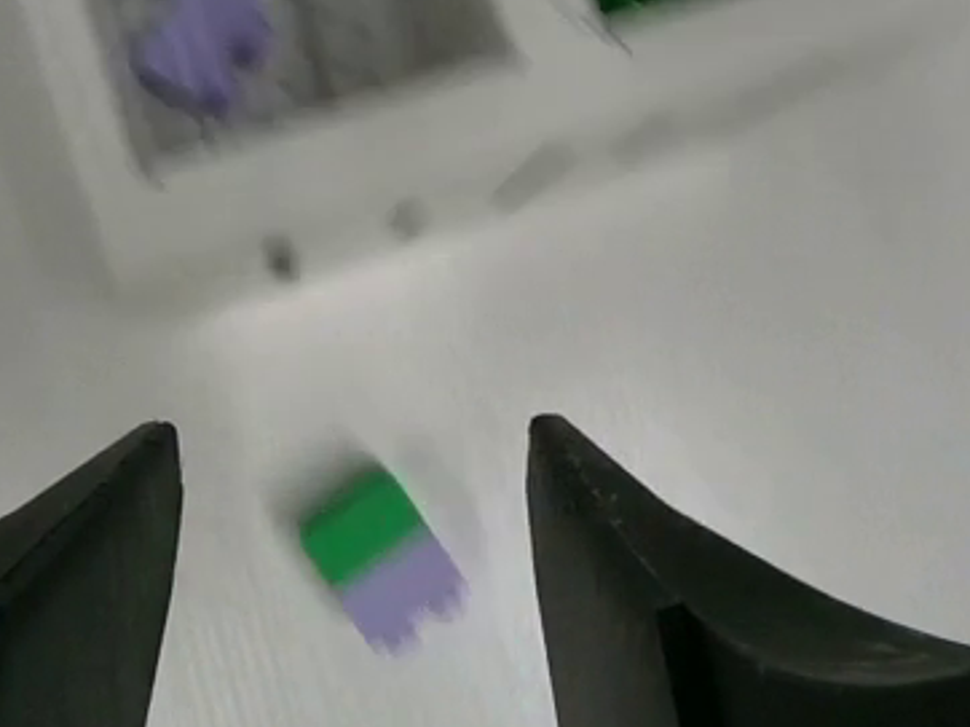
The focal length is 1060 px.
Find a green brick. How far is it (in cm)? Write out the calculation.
Position in the image: (365, 521)
Opposite edges: (312, 558), (404, 493)
Apparent span = √((404 − 312)² + (558 − 493)²) = 113 px
Actual span ≈ 3.0 cm
Distance from the camera = focal length × actual span ÷ apparent span = 1060 × 3.0 ÷ 113 = 28.1 cm
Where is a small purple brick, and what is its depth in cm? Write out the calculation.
Position in the image: (210, 33)
Opposite edges: (162, 14), (245, 68)
Apparent span = √((245 − 162)² + (68 − 14)²) = 99 px
Actual span ≈ 2.7 cm
Distance from the camera = focal length × actual span ÷ apparent span = 1060 × 2.7 ÷ 99 = 28.9 cm
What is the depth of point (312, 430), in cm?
32.1
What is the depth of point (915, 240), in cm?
34.3
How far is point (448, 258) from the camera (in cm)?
32.9
